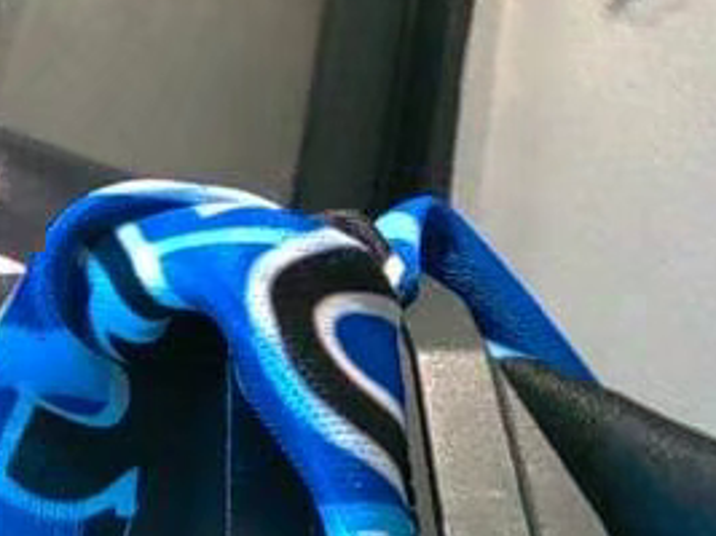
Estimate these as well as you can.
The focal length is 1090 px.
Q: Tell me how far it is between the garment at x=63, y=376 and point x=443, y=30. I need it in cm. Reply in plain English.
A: Around 75.5 cm, point to point.
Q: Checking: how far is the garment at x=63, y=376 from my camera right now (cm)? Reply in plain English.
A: Around 9.3 cm.
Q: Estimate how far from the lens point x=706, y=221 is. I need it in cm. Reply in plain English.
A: Around 67.4 cm.
